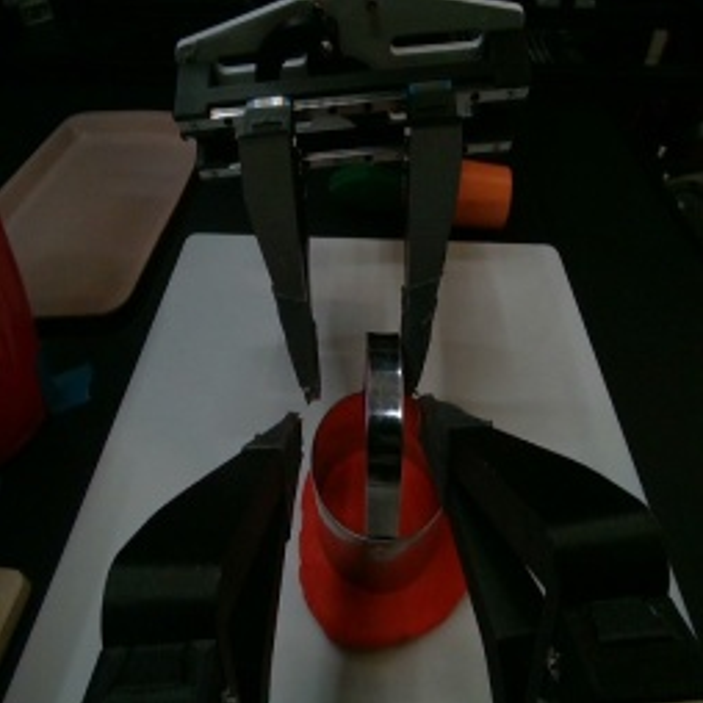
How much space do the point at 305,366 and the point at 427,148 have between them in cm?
8.5

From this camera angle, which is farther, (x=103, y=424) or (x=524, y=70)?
(x=103, y=424)

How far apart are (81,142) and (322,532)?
0.386m

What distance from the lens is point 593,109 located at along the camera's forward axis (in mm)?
433

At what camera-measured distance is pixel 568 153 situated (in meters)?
0.383

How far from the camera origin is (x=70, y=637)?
6.71 inches

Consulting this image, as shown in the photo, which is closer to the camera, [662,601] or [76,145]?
[662,601]

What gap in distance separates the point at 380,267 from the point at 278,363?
9.1cm

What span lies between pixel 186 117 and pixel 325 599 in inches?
5.90

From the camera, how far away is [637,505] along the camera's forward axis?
2.99 inches

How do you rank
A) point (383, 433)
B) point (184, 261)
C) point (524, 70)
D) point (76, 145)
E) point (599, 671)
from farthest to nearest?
point (76, 145) > point (184, 261) > point (524, 70) > point (383, 433) > point (599, 671)

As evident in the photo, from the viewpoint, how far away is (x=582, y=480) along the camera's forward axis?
0.279 ft

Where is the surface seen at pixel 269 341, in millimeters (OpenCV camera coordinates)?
(-49, -4, 259)

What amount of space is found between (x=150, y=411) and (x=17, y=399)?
2.35 inches

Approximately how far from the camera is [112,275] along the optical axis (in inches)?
11.50

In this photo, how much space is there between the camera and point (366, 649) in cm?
16.8

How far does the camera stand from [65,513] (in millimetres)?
201

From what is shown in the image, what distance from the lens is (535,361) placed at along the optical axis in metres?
0.250

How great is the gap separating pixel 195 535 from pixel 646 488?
214 millimetres

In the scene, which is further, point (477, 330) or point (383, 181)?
point (383, 181)

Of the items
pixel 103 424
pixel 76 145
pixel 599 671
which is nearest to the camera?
pixel 599 671

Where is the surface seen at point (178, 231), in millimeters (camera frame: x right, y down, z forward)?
(-129, -67, 322)

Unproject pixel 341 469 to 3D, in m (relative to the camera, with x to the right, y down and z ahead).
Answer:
(-0.004, 0.037, 0.183)
